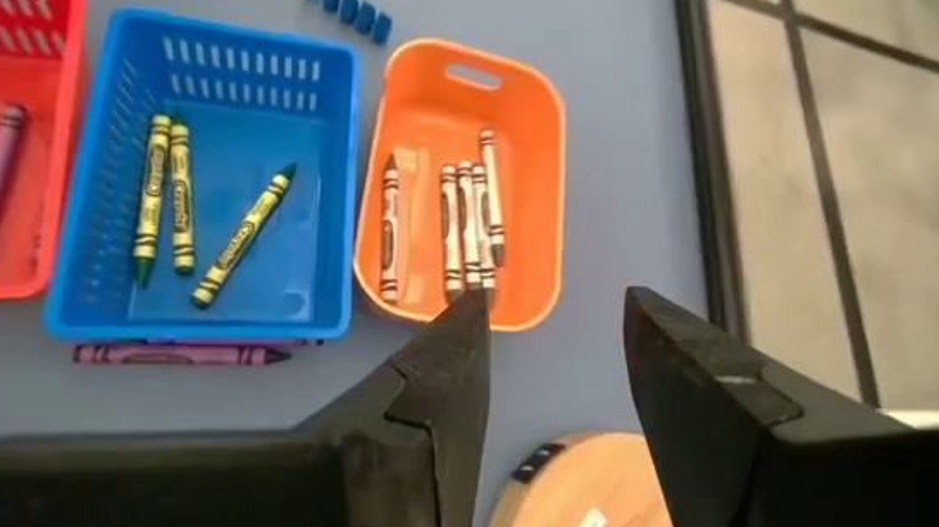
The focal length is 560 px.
Input: If the image were rotated 180 degrees, which side of the yellow crayon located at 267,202 would the wooden disc be on, left or right?
1. left
2. right
Output: 1
Input: If the picture were rotated 90 degrees to the right, would the yellow crayon sit below or above the wooden disc?
1. below
2. above
Output: 2
Input: For a narrow frame that holds only half the photo, left or right, which half should go in so the blue tray located at 259,88 is included?
1. left
2. right
Output: 1
Input: Trimming the image upward from its lower edge, which of the wooden disc or the yellow crayon is the last to be trimmed off?
1. the wooden disc
2. the yellow crayon
Output: 2
